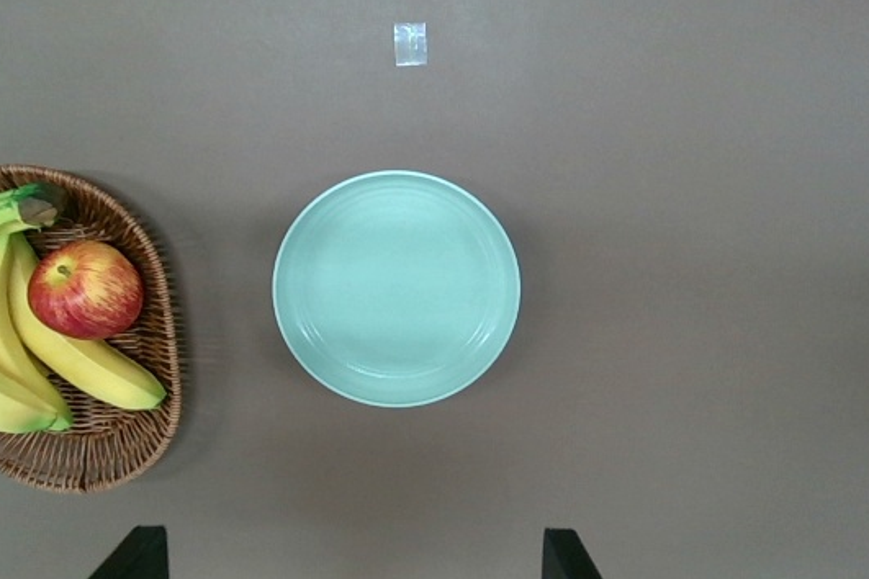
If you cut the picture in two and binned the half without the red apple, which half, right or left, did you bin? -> right
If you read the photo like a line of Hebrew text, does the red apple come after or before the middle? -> after
